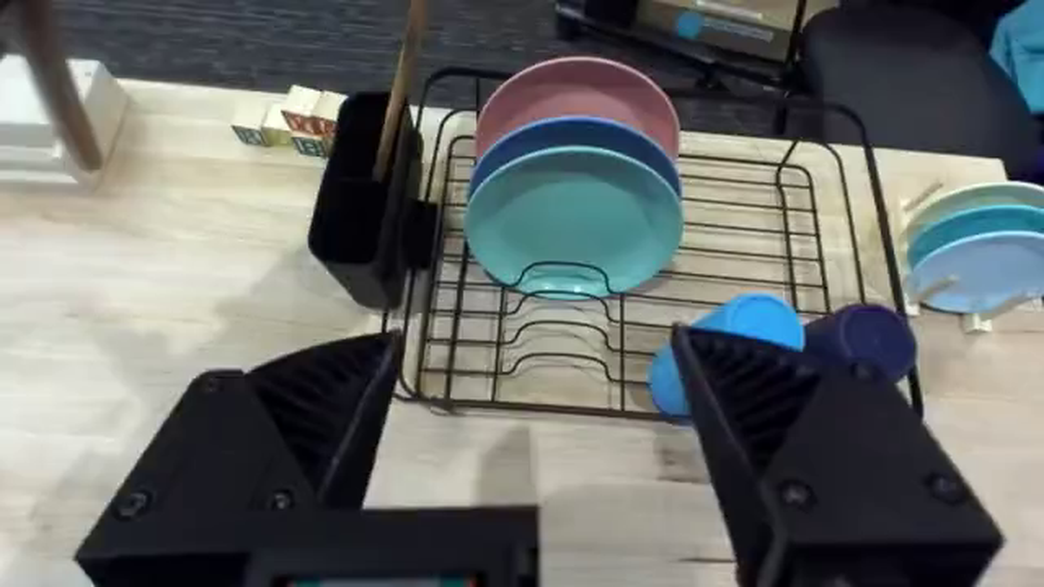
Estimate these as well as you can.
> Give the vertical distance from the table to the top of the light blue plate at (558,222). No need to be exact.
143 millimetres
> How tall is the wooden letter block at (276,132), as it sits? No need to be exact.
30 millimetres
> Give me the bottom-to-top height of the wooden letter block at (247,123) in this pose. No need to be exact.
30 millimetres
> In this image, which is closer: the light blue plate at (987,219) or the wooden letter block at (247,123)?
The light blue plate
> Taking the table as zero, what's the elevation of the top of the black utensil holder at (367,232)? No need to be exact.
127 millimetres
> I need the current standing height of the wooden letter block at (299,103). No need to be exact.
60 millimetres
